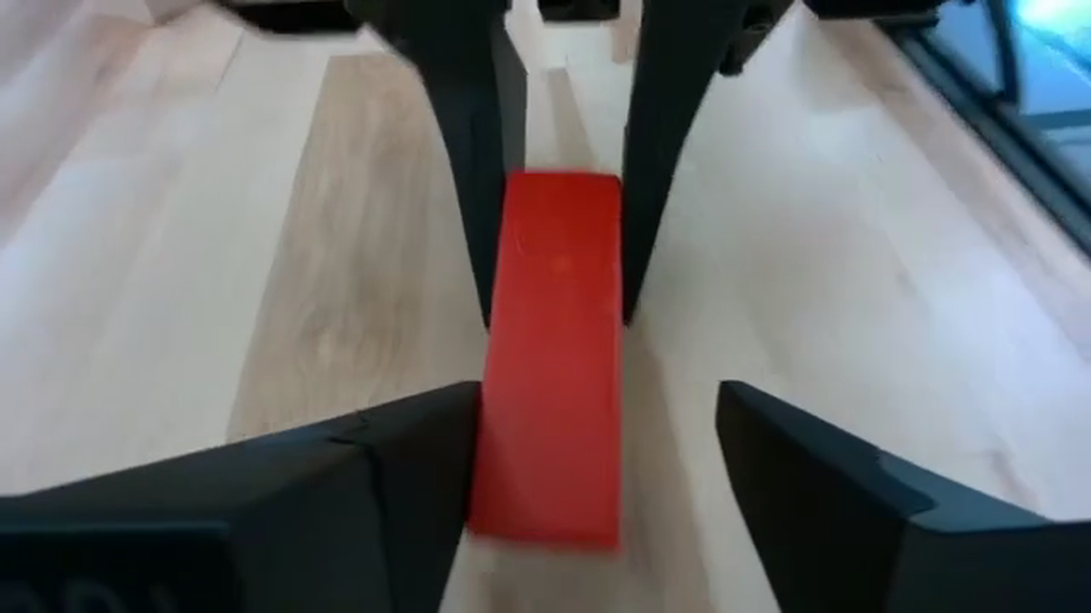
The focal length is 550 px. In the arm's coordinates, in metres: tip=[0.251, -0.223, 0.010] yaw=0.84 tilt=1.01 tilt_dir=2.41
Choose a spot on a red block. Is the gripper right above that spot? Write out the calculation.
Red block: pixel (548, 469)
Going straight down, the gripper lands at: (602, 408)
Gap right in the picture ≈ -0.010 m
Gap up in the picture ≈ -0.016 m
Picture right, in the arm's axes = (cos(yaw), sin(yaw)) = (cos(0.84), sin(0.84)) = (0.667, 0.745)
Picture up, in the arm's axes = (-sin(yaw), cos(yaw)) = (-0.745, 0.667)
Move = gap right · picture right + gap up · picture up = -0.010 · (0.667, 0.745) + (-0.016) · (-0.745, 0.667) = (0.005, -0.018) m
Goal = tip + move = (0.251, -0.223) + (0.005, -0.018) = (0.256, -0.241) m
Distance to move = √(0.005² + (-0.018)²) = 0.019 m
Lined up (within 0.02 m)? 0.019 < 0.02, so yes
